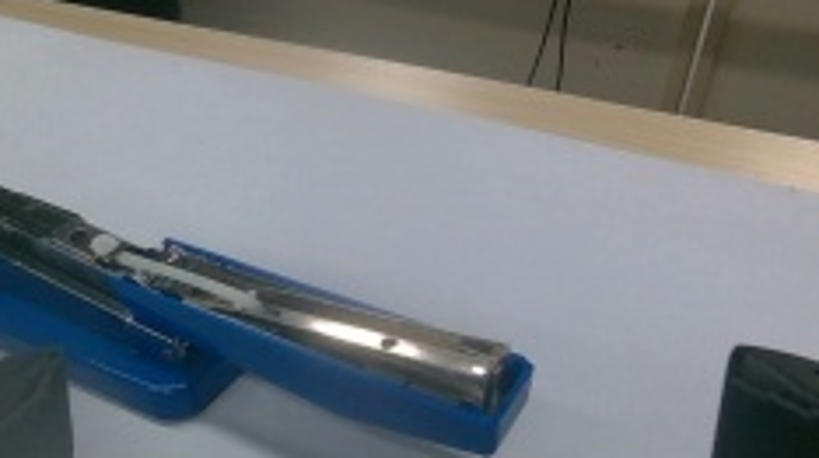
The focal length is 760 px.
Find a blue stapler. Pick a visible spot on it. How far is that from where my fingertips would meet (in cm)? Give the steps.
Where the fingertips would meet: pixel (384, 375), depth ~ 11.2 cm
Blue stapler: pixel (169, 319), depth ~ 20.4 cm
Forward = object depth - fingertip depth = 20.4 - 11.2 = 9.2 cm
Right of the fingertips ~ -5.0 cm
Down from the fingertips ~ -0.9 cm
Straight-line distance = sqrt(forward**2 + right**2 + down**2) = sqrt(9.2**2 + (-5.0)**2 + (-0.9)**2) = 10.5 cm
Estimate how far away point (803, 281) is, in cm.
25.0
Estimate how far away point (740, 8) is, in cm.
122.3
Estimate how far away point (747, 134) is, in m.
0.387
